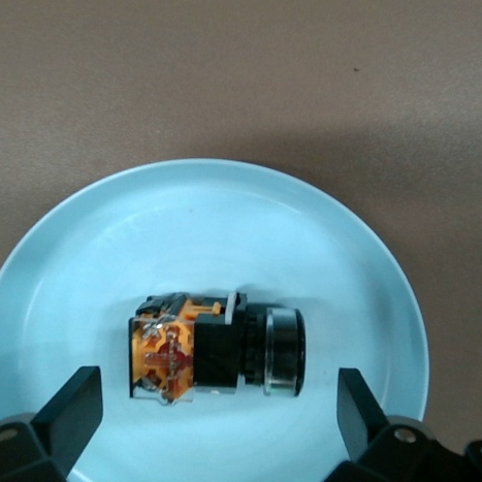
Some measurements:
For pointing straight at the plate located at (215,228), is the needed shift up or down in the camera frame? The gripper should go up.
